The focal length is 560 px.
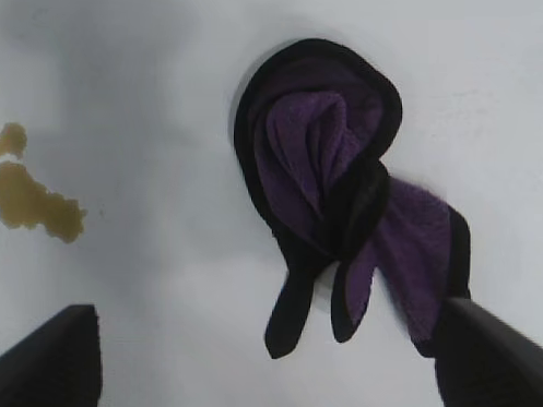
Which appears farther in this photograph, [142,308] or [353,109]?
[142,308]

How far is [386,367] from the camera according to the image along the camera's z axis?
0.274 m

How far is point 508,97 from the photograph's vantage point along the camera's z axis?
25.4 cm

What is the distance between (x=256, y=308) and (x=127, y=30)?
16.0cm

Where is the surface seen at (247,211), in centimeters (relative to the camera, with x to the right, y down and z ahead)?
(-1.2, 0.4, 28.5)

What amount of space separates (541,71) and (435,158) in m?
0.058

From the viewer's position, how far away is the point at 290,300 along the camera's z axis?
0.925ft

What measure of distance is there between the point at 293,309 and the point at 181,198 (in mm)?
81

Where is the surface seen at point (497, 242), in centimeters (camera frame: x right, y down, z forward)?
(10.3, 1.8, 25.9)

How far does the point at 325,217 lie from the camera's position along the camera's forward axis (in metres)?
0.252

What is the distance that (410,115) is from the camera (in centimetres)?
26.4

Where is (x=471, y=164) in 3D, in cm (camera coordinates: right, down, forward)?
(9.1, -1.8, 25.9)

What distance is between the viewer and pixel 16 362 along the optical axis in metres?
0.092

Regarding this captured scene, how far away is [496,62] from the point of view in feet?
0.836

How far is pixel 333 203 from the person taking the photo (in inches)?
9.69

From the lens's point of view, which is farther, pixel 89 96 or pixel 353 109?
pixel 89 96

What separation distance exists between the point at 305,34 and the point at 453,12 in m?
0.068

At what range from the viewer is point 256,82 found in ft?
0.880

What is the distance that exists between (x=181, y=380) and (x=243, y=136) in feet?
0.438

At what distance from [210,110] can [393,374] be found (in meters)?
0.159

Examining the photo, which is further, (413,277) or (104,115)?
(104,115)
